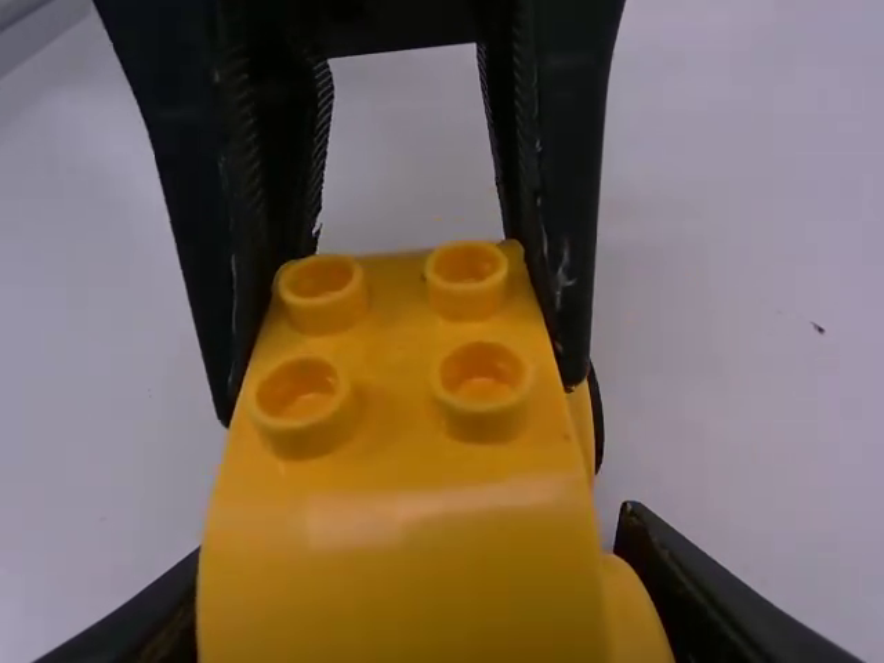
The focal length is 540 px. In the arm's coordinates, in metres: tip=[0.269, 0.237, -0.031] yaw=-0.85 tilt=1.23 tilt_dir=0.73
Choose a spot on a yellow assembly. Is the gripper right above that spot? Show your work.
Yellow assembly: at (399, 497)
Where the gripper would land: (447, 536)
Offset right in the picture: about -0.003 m
Offset up in the picture: about -0.015 m (measured in the arm's xy plane; from this camera angle, the point appears above the landing spot)
Picture right, in the arm's axes = (cos(yaw), sin(yaw)) = (cos(-0.85), sin(-0.85)) = (0.660, -0.751)
Picture up, in the arm's axes = (-sin(yaw), cos(yaw)) = (0.751, 0.660)
Move = offset right * picture right + offset up * picture up = -0.003 * (0.660, -0.751) + (-0.015) * (0.751, 0.660) = (-0.013, -0.008) m
New position = tip + move = (0.269, 0.237) + (-0.013, -0.008) = (0.256, 0.229) m
Length of the move = sqrt((-0.013)^2 + (-0.008)^2) = 0.015 m
Lined up (within 0.02 m)? 0.015 < 0.02, so yes
